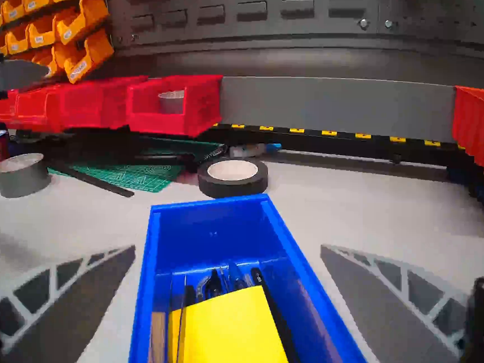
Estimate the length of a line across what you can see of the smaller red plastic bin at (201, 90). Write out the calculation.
Real size: about 15.1 cm
Edges: (126, 106), (219, 106)
Size in the image = 219 - 126 = 93 px
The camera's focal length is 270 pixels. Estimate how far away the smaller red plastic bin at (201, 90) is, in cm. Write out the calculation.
Distance from the camera = focal length * real size / size in the image = 270 * 15.1 / 93 = 43.8 cm
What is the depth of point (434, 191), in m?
0.391
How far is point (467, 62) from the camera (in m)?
0.345
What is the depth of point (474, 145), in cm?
28.0
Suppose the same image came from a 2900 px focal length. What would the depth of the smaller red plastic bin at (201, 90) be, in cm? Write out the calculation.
Distance from the camera = focal length * real size / size in the image = 2900 * 15.1 / 93 = 470.9 cm
